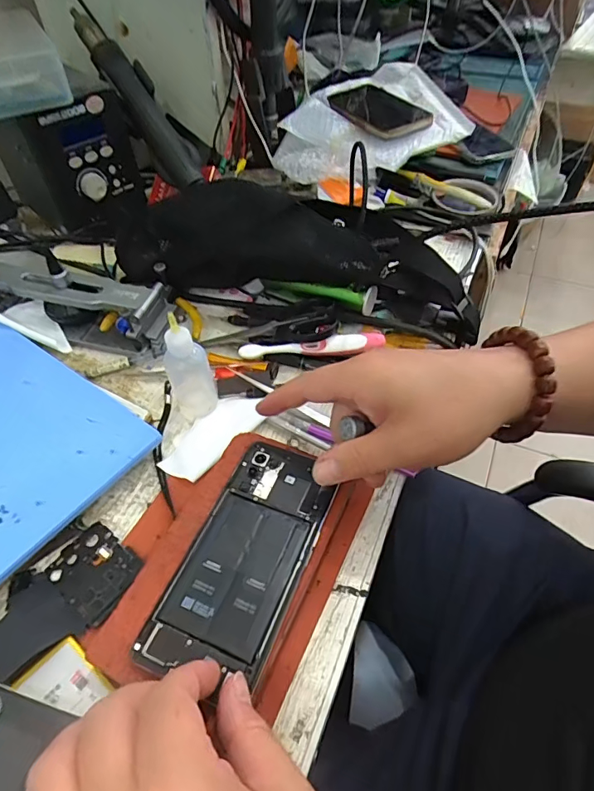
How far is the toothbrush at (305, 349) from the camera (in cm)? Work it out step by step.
Opposite edges: (237, 354), (386, 341)
Real size across the view ≈ 13.9 cm
Size in pixels = √((386 - 237)² + (354 - 341)²) = 150 px
Focal length ≈ 470 px
Depth = focal length · real size / size in pixels = 470 · 13.9 / 150 = 43.6 cm
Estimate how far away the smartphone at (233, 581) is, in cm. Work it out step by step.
Opposite edges: (261, 442), (157, 673)
Real size across the view ≈ 15.9 cm
Size in pixels = √((261 - 157)² + (673 - 442)²) = 253 px
Depth = focal length · real size / size in pixels = 470 · 15.9 / 253 = 29.5 cm
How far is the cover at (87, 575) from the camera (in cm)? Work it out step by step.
Opposite edges: (122, 543), (67, 604)
Real size across the view ≈ 5.7 cm
Size in pixels = √((122 - 67)² + (604 - 543)²) = 82 px
Depth = focal length · real size / size in pixels = 470 · 5.7 / 82 = 32.7 cm
